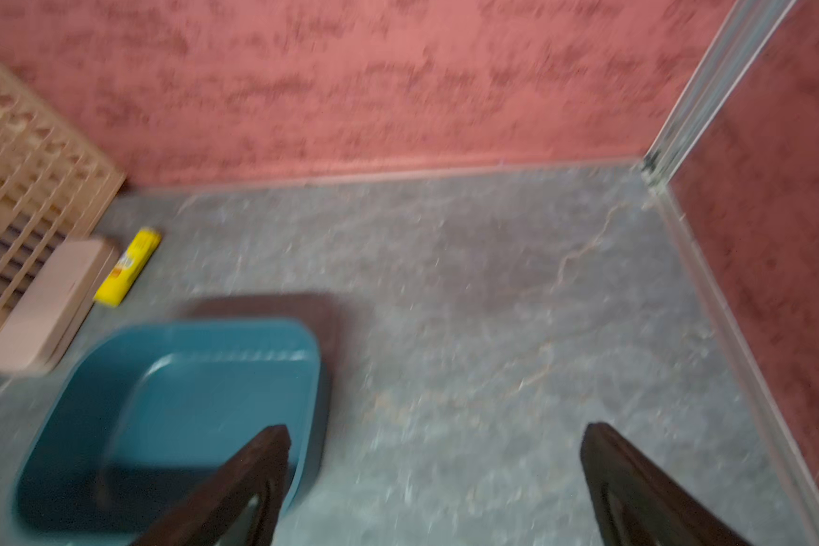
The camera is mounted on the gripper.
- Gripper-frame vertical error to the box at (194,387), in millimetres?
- 180 mm down.
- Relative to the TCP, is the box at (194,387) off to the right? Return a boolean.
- False
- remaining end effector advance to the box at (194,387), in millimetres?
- About 189 mm.
